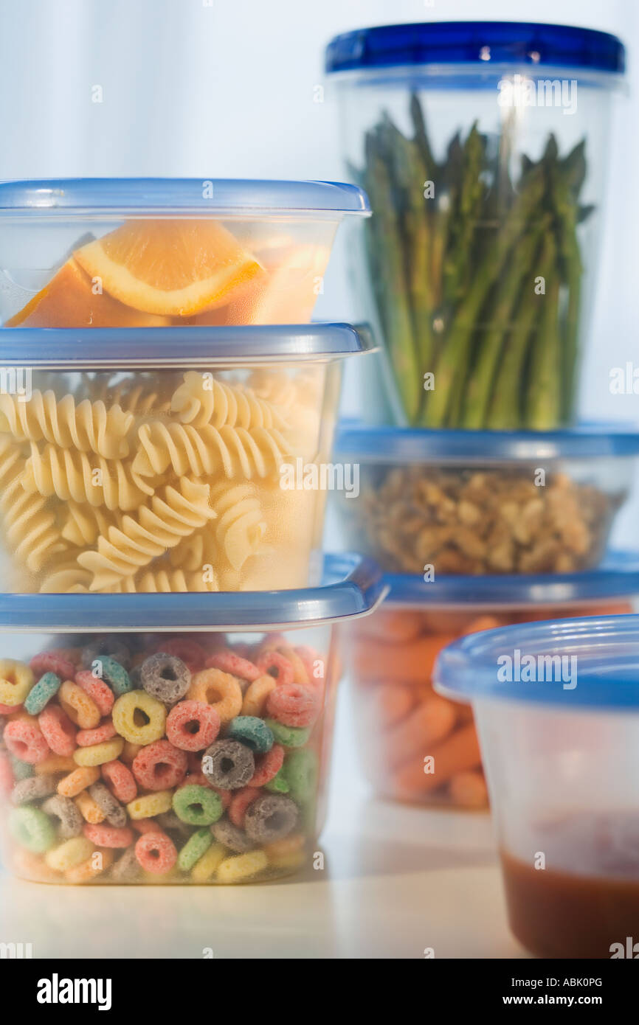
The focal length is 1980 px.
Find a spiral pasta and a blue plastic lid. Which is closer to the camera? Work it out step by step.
Spiral pasta: at (147, 533), depth ≈ 63.5 cm
Blue plastic lid: at (477, 46), depth ≈ 73.4 cm
Comparison: 63.5 < 73.4
Closer to the camera: spiral pasta
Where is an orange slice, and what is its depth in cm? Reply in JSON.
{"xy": [170, 265], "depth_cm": 64.1}
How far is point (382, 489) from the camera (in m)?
0.755
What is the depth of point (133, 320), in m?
0.647
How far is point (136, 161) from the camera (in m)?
0.890
